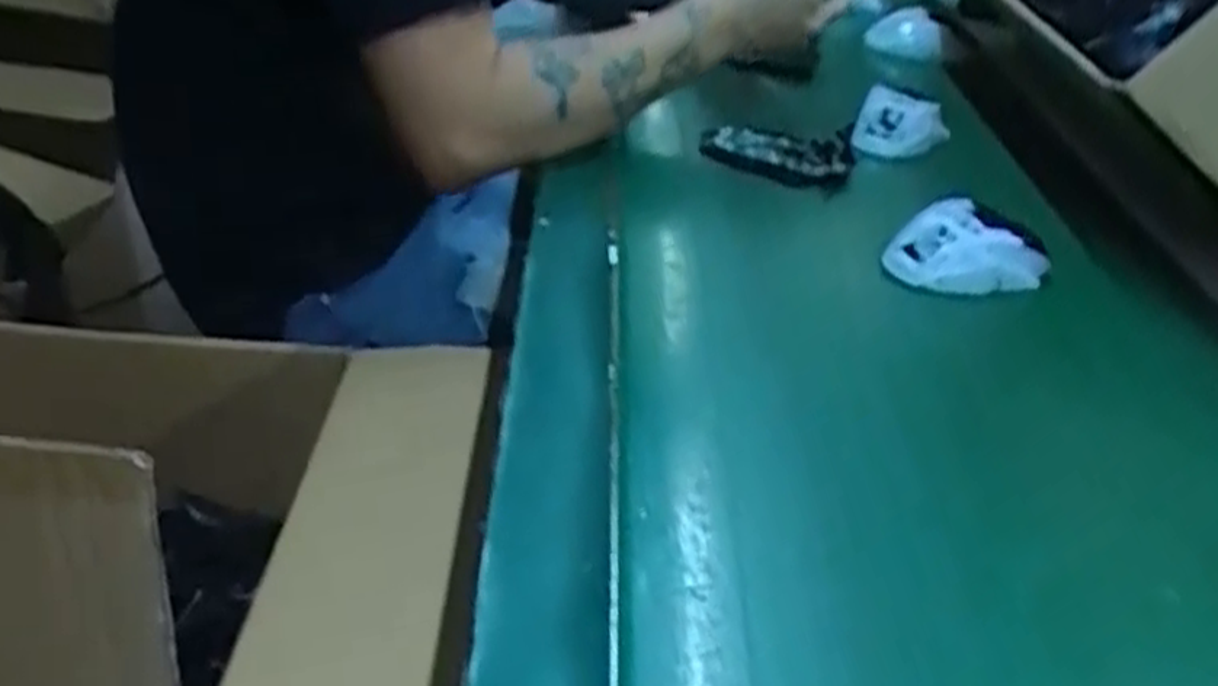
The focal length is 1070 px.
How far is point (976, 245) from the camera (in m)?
0.655
